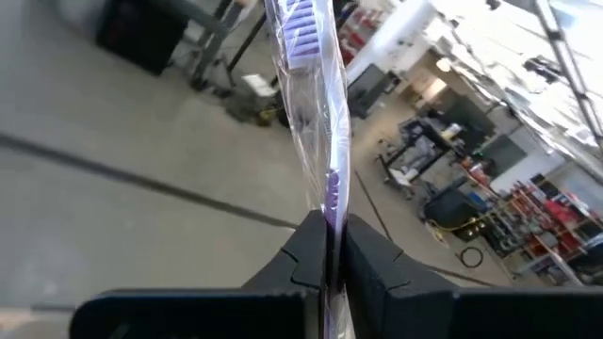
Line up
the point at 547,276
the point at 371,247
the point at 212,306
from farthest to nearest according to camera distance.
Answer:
the point at 547,276, the point at 371,247, the point at 212,306

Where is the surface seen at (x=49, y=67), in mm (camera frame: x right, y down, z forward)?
(-1453, -600, 1722)

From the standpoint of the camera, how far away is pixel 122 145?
1.67 metres

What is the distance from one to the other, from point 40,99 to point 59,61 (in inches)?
16.32

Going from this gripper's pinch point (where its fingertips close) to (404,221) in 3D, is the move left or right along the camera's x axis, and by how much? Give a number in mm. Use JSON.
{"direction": "right", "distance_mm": 1154}

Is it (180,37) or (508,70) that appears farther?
(508,70)

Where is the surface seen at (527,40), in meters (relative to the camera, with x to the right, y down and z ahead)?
(3.169, -1.869, 4.287)

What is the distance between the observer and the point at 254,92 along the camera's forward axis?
10.198ft

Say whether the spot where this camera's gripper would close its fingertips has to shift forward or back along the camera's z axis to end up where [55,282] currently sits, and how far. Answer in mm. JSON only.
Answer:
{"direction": "forward", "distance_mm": 934}

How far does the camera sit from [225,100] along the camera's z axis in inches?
111.11

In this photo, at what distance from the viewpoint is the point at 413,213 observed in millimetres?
3906

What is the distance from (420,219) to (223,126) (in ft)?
9.08

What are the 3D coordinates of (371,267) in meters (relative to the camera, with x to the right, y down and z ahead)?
(0.015, 0.021, 0.068)

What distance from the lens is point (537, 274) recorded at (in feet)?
14.50

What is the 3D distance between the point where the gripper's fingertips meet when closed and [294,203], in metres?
2.29

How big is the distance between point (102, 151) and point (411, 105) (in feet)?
14.97

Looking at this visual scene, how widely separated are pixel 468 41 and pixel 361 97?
6.631ft

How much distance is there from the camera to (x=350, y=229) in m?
0.09

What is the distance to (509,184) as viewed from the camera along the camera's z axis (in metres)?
4.62

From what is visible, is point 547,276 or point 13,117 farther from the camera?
point 547,276

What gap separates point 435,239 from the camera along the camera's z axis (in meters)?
3.78

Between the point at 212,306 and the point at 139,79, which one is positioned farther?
the point at 139,79

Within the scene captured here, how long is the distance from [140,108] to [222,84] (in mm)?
1031

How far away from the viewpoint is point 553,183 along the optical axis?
435.4 cm

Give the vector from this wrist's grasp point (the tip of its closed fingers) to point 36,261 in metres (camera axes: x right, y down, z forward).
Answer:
(-0.944, 0.291, 0.942)

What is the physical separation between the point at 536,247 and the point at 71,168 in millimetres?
5523

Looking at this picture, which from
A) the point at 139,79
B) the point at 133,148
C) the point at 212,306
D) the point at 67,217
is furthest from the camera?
the point at 139,79
